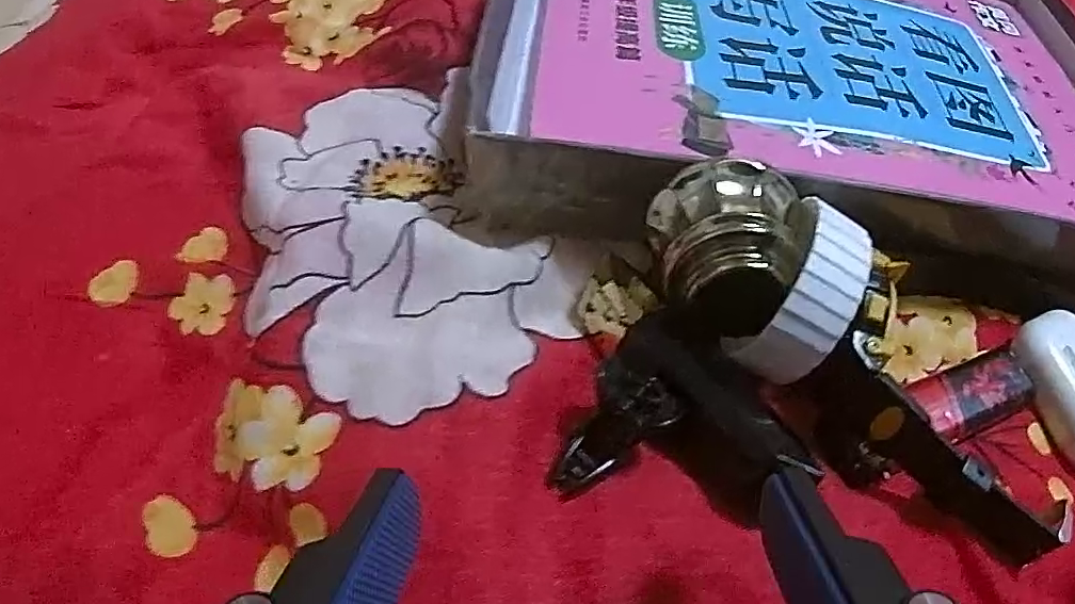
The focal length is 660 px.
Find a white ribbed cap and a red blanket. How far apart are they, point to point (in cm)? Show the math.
White ribbed cap: pixel (824, 297), depth ≈ 15.0 cm
Red blanket: pixel (178, 273), depth ≈ 17.5 cm
Gap across the image ≈ 18.5 cm
Depth gap = 17.5 - 15.0 = 2.5 cm
Distance = sqrt(gap across the image^2 + depth gap^2) = sqrt(18.5^2 + 2.5^2) = 18.7 cm
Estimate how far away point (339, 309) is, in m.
0.167
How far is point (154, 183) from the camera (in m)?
0.186
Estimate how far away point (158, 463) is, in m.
0.148
